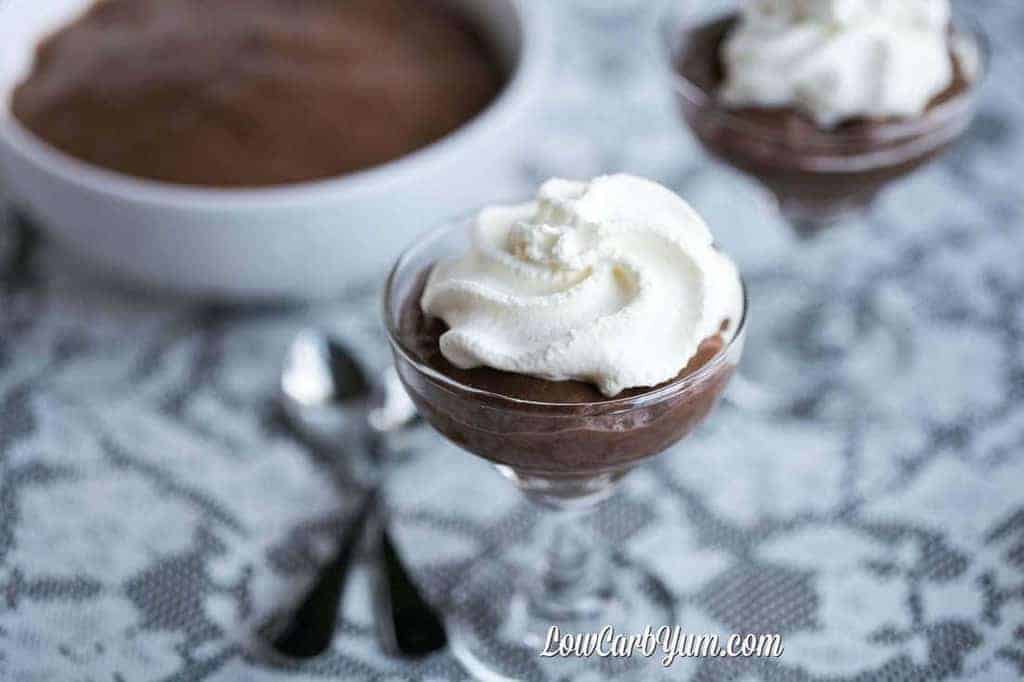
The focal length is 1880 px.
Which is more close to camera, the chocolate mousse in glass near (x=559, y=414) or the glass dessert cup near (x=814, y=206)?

The chocolate mousse in glass

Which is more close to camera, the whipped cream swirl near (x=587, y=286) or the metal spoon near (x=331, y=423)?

The whipped cream swirl

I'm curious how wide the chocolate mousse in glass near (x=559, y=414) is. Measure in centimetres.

6.9 centimetres

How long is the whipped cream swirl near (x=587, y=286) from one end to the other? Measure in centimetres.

7.1 centimetres

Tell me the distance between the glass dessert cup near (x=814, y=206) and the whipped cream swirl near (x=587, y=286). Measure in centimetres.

16.1 centimetres

